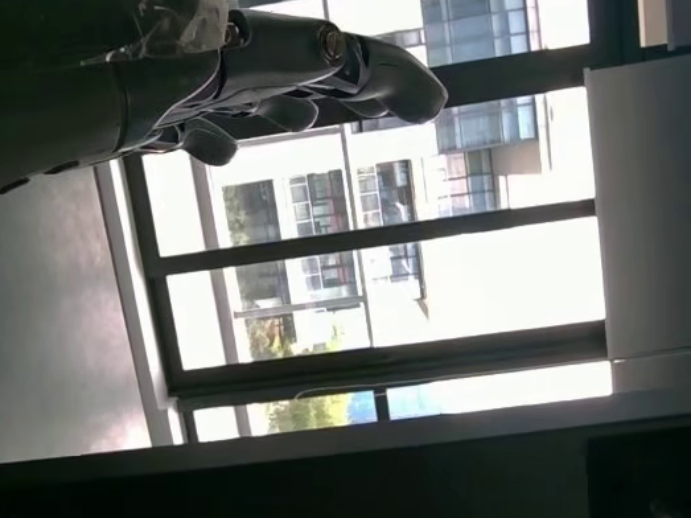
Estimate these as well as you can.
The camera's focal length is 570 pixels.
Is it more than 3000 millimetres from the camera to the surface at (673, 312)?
no

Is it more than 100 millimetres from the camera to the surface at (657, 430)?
yes

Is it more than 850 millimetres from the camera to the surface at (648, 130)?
yes

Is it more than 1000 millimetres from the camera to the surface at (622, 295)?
yes

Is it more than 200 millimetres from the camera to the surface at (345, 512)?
yes

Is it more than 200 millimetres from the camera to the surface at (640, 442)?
yes

